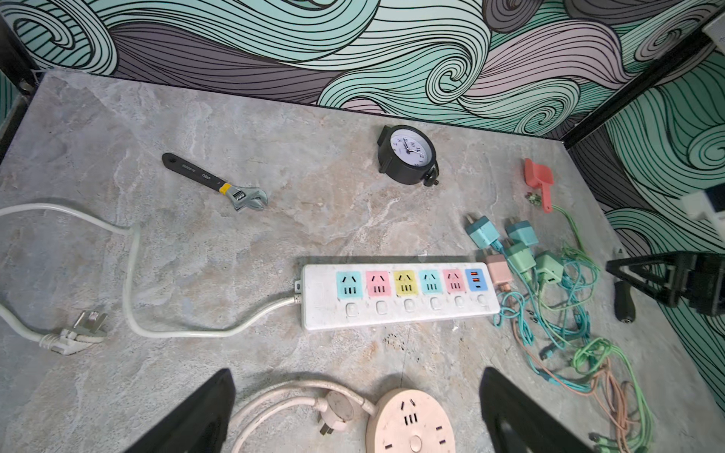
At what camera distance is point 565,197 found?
0.620m

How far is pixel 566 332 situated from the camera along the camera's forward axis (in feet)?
1.460

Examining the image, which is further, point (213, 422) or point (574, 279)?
point (574, 279)

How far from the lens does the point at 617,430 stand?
0.397 m

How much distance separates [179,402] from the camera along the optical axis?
0.872 feet

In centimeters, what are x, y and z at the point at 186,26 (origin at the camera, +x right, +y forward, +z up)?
(-25.9, 38.7, 29.4)

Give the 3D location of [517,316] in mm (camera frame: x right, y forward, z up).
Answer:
(272, 430, -133)

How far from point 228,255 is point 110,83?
328mm

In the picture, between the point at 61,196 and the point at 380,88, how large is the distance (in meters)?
0.529

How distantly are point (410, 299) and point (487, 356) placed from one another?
0.156 m

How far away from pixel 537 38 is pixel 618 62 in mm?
248

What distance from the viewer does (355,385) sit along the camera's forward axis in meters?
0.320

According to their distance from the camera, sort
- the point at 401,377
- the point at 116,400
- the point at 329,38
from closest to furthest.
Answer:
the point at 116,400, the point at 401,377, the point at 329,38

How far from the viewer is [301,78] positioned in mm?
485

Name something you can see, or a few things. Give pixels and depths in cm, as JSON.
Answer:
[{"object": "white power strip", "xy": [321, 298], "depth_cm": 32.2}, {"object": "wrench", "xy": [215, 182], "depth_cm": 36.9}]

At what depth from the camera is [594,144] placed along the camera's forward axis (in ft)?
2.342

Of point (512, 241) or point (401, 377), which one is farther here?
point (512, 241)

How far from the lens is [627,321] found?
0.490 m
